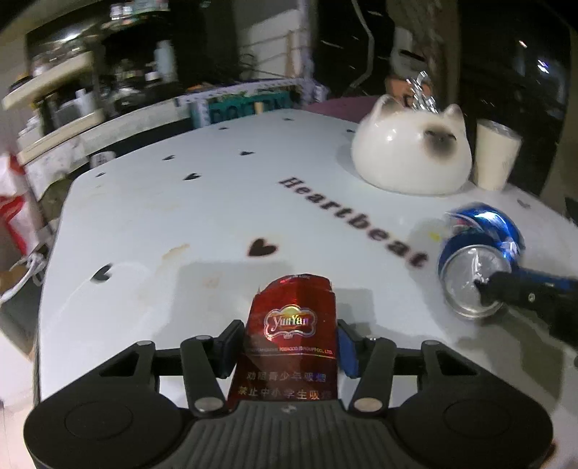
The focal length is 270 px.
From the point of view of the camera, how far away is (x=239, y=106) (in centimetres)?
77.4

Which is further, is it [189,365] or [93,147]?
[93,147]

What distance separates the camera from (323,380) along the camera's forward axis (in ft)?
0.379

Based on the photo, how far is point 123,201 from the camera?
0.355m

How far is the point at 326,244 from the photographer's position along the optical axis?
0.243m

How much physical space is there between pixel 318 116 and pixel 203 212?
547 millimetres

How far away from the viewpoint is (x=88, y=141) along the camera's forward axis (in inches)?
23.11

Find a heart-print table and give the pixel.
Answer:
(180, 216)

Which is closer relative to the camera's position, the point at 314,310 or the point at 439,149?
the point at 314,310

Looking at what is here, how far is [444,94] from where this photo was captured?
1717mm

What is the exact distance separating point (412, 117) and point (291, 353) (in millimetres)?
297

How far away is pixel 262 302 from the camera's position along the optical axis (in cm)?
15.8

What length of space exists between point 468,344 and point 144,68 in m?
1.057

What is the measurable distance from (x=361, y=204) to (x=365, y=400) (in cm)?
26.2

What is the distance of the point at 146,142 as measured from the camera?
70.6cm

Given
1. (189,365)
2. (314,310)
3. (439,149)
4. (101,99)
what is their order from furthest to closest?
(101,99) → (439,149) → (314,310) → (189,365)

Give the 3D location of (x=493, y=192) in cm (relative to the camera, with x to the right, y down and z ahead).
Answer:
(31.8, -11.0, 32.0)

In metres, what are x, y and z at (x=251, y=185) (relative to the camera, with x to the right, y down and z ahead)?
(-0.049, -0.104, 0.347)
